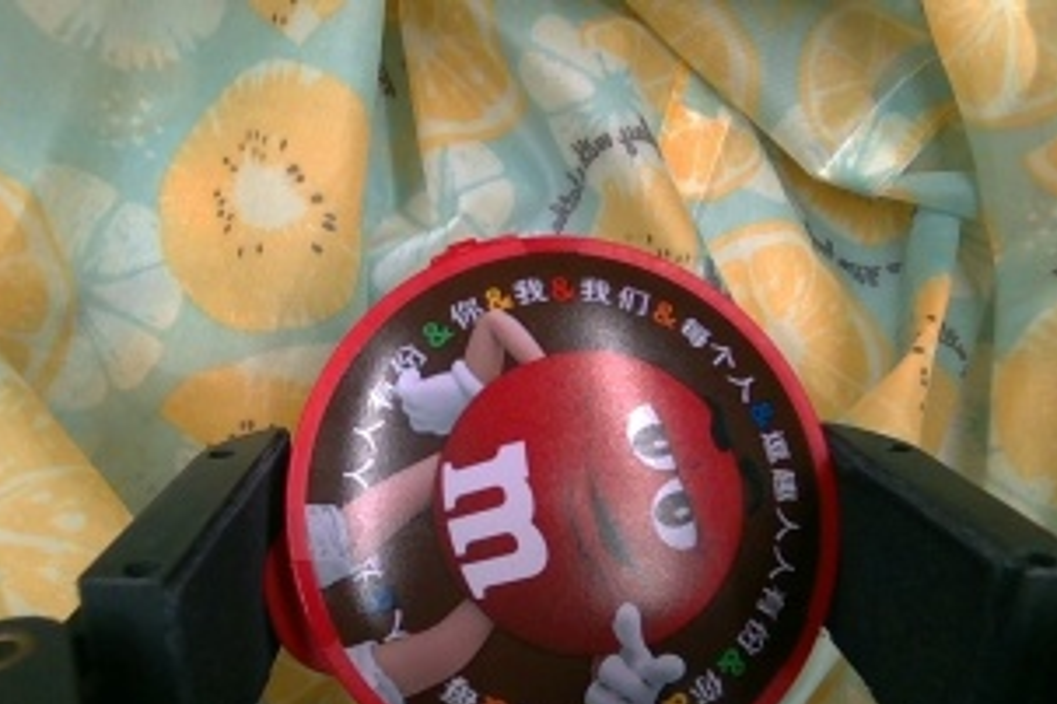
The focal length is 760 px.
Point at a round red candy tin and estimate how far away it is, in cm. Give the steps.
Pixel: (558, 527)
Endpoints: (287, 499), (835, 538)
Size in the image = sqrt((835 - 287)^2 + (538 - 499)^2) = 549 px
Actual size ≈ 6.2 cm
Distance from the camera = focal length * actual size / size in the image = 760 * 6.2 / 549 = 8.6 cm
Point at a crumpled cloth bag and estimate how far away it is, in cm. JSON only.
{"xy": [183, 194], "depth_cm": 14.0}
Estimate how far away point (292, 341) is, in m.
0.136
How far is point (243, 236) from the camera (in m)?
0.136
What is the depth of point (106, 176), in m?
0.139
